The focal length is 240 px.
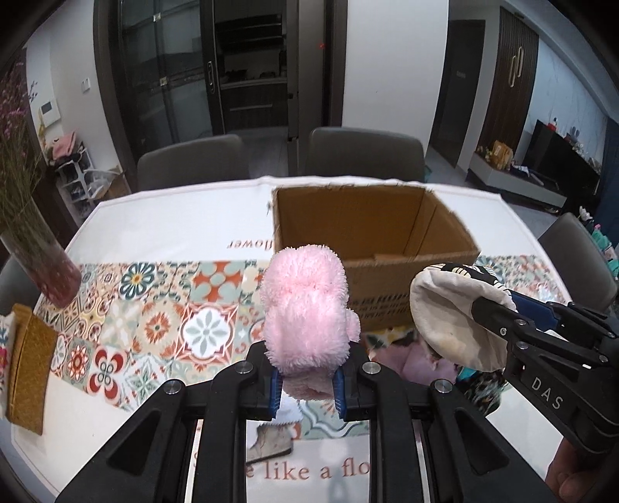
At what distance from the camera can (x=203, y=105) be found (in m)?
1.163

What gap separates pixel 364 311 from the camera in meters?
0.274

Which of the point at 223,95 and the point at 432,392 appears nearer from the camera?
the point at 432,392

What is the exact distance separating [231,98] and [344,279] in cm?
351.0

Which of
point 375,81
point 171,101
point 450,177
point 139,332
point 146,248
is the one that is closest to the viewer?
point 139,332

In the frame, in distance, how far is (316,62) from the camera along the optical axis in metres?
1.067

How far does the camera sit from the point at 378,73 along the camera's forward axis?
96.0cm

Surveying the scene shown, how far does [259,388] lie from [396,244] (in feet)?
1.250

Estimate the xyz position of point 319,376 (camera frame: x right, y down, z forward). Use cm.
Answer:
(0.5, 4.5, 8.7)

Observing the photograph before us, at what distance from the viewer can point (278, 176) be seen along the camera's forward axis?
205.3 centimetres

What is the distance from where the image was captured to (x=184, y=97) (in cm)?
109.8

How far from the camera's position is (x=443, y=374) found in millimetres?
248

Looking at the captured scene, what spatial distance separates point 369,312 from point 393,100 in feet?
4.463

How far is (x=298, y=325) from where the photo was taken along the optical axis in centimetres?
8.5

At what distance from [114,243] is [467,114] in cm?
331.4

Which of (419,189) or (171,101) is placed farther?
(171,101)

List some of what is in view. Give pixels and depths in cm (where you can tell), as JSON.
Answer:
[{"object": "orange-brown mat", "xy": [29, 360]}, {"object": "fluffy pink cloth", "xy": [308, 310], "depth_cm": 8.6}]

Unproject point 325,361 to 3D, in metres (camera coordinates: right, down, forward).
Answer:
(0.007, 0.035, 0.080)
